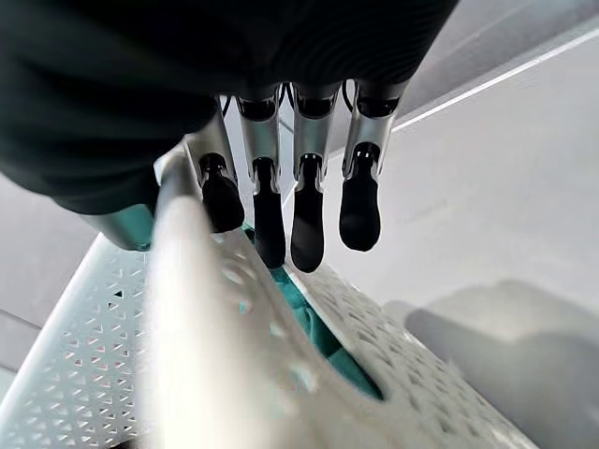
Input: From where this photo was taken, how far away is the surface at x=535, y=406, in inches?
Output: 5.7 inches
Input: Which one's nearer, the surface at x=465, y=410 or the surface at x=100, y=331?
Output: the surface at x=465, y=410
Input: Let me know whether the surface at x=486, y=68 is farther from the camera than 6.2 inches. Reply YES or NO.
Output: YES
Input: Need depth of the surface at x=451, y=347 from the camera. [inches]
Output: 7.9 inches
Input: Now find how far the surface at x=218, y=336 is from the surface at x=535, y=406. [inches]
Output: 7.0 inches
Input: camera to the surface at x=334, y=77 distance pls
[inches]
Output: 2.5 inches
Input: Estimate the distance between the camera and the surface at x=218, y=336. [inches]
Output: 2.1 inches
